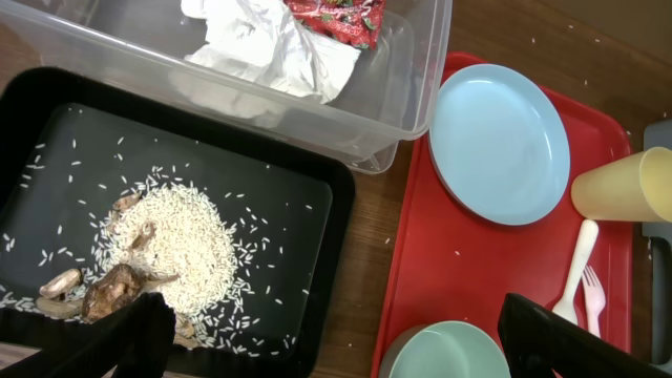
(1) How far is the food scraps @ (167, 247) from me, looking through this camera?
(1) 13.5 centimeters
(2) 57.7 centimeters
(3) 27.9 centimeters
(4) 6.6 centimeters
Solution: 3
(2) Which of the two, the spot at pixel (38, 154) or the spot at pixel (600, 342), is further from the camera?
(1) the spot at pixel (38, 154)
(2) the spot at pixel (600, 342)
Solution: 1
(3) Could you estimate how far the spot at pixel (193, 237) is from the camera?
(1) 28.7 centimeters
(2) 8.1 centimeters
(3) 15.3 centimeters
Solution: 1
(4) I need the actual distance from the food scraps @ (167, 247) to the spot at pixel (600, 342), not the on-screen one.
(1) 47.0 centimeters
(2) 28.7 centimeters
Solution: 2
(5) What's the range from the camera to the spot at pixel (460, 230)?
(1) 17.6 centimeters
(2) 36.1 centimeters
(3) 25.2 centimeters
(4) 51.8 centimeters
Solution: 2
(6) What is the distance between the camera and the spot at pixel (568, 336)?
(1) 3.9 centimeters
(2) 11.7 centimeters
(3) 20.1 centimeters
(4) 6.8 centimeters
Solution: 4
